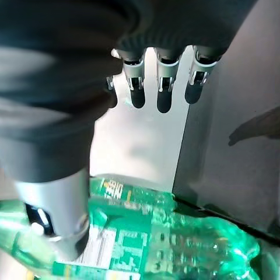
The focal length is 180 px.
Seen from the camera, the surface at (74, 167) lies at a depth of 6.3 centimetres.
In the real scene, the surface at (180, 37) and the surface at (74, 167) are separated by 6.7 centimetres, point to point.
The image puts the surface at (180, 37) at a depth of 7.9 centimetres.
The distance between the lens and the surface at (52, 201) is 6.5 centimetres.
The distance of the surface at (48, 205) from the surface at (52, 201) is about 0.2 centimetres.
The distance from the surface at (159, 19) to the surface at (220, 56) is 6.9 centimetres.
